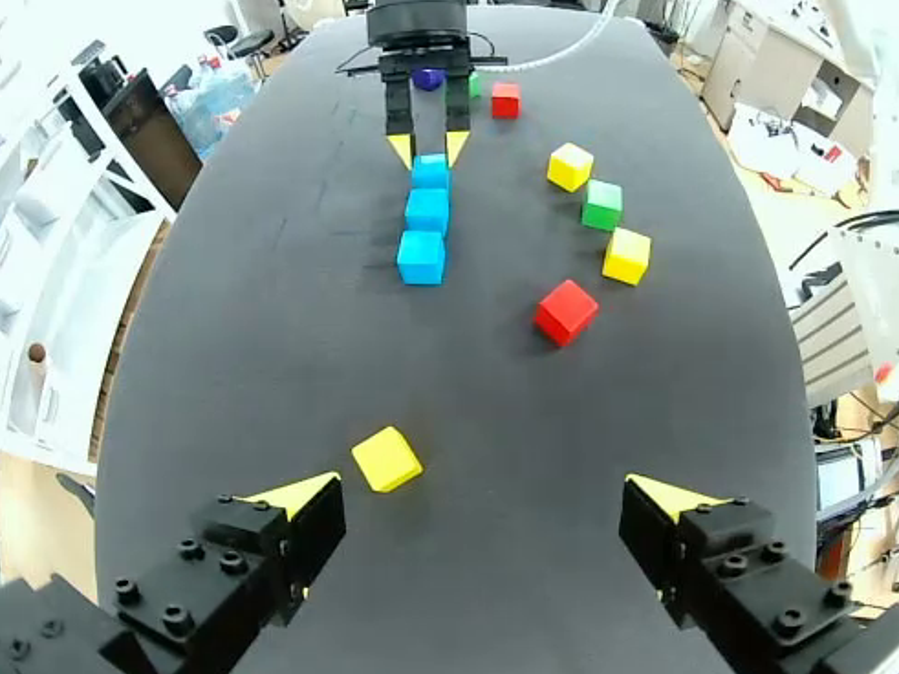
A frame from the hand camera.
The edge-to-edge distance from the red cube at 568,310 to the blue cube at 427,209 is 0.10 metres.
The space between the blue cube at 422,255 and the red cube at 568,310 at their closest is 0.07 metres.
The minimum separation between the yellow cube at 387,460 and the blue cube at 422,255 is 0.12 metres.
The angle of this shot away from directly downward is 24 degrees.
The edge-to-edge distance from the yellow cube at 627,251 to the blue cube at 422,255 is 0.12 metres.
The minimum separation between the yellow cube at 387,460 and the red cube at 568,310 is 0.12 metres.
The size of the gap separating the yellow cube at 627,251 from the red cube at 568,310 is 0.04 metres.
